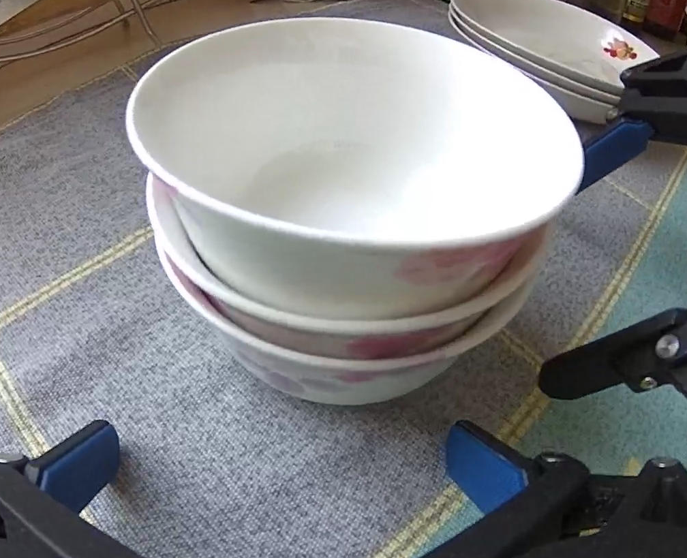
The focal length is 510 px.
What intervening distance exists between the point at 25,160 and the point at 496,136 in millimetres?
233

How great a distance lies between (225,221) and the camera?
0.086m

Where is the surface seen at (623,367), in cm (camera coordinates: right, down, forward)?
(8.2, 2.4, 12.9)

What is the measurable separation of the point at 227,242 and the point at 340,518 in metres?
0.089

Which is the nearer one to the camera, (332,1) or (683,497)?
(683,497)

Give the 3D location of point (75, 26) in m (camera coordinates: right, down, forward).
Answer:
(-0.206, -0.207, 0.328)

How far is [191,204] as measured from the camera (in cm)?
8.9

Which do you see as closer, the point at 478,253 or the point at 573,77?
the point at 478,253

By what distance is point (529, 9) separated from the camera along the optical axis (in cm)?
37.5

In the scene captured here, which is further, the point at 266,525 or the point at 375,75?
the point at 375,75

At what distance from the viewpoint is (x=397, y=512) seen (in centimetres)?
13.7

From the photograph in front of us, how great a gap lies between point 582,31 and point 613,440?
1.189 feet

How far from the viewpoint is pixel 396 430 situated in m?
0.155

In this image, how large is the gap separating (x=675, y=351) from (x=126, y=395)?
165mm

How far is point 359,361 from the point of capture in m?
0.108

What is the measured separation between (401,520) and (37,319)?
148mm

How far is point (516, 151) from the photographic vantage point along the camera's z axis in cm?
13.5

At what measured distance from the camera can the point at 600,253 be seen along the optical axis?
0.223 meters

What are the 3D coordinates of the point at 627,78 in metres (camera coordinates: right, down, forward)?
(0.131, -0.091, 0.193)

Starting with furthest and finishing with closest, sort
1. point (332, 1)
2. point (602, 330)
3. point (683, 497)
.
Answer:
point (332, 1)
point (602, 330)
point (683, 497)

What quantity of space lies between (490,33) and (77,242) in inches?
10.38

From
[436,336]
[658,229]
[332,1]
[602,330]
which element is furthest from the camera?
[332,1]

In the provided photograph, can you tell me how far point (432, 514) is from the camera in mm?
138
